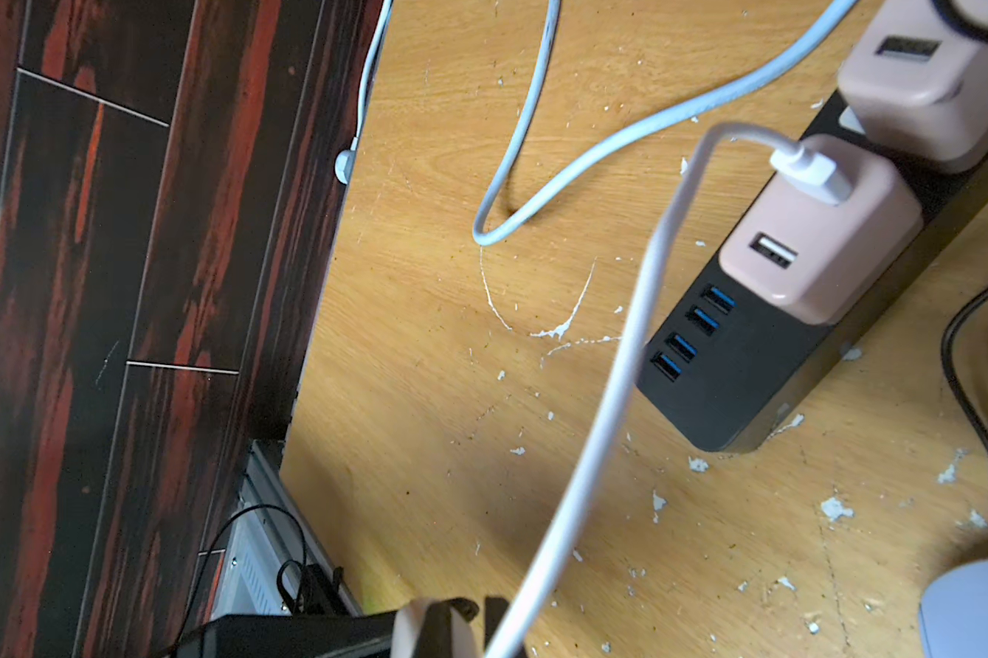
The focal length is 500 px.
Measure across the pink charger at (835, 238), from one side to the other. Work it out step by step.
Physical span ≈ 4.3 cm
Opposite edges: (767, 184), (879, 274)
Span in the image = √((879 − 767)² + (274 − 184)²) = 144 px
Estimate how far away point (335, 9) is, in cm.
53.4
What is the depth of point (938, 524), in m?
0.159
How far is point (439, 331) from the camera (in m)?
0.365
